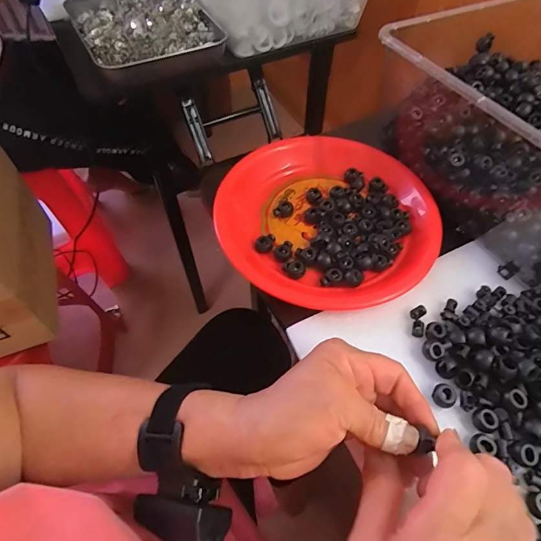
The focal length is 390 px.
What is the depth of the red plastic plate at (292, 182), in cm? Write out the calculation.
Opposite edges: (213, 223), (442, 223)
Actual size: about 24.3 cm
Apparent size = 442 - 213 = 229 px
Distance = focal length * actual size / apparent size = 390 * 24.3 / 229 = 41.4 cm
